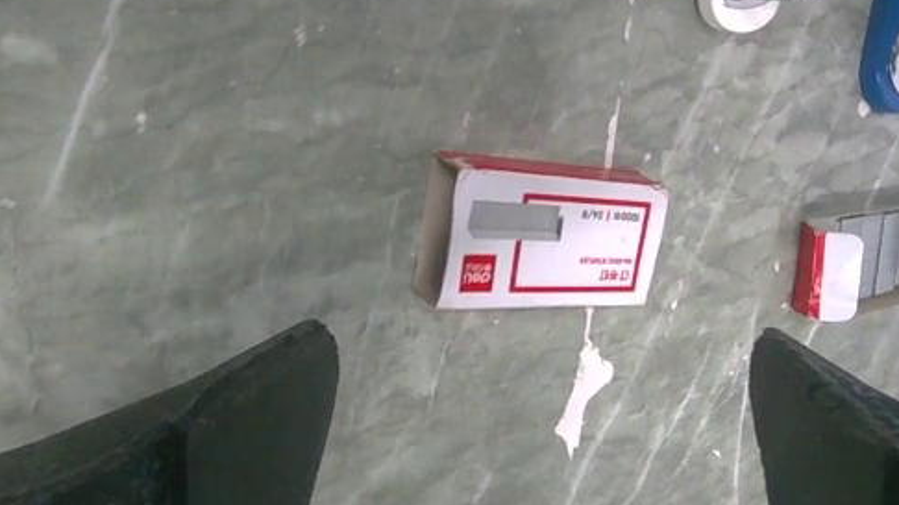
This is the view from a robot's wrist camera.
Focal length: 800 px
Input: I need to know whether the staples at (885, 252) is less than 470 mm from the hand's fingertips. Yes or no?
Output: Yes.
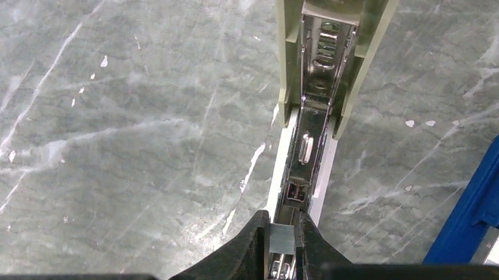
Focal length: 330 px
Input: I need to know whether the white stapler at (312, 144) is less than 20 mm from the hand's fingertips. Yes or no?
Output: No.
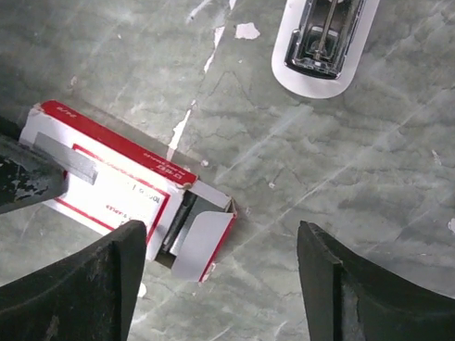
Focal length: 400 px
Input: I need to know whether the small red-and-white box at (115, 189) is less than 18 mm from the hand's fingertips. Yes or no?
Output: No.
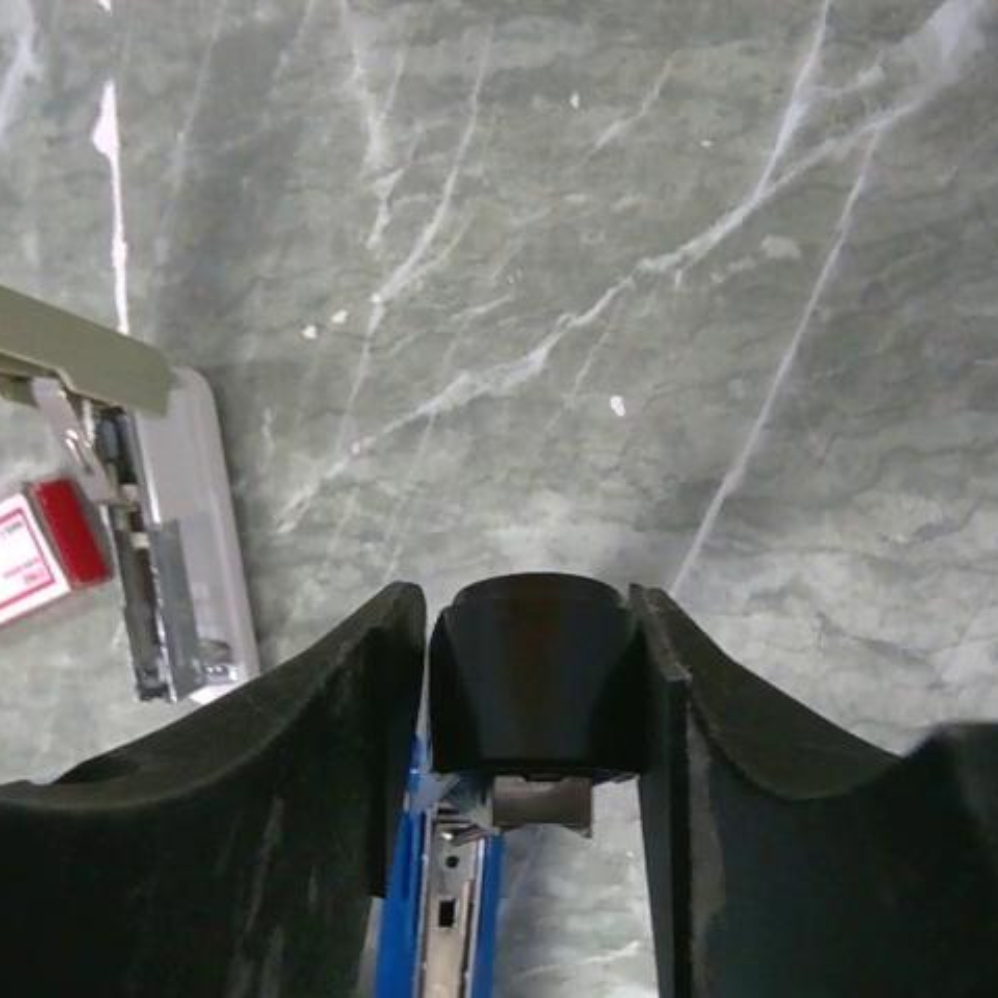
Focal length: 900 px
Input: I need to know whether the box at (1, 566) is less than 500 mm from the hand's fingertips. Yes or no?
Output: Yes.
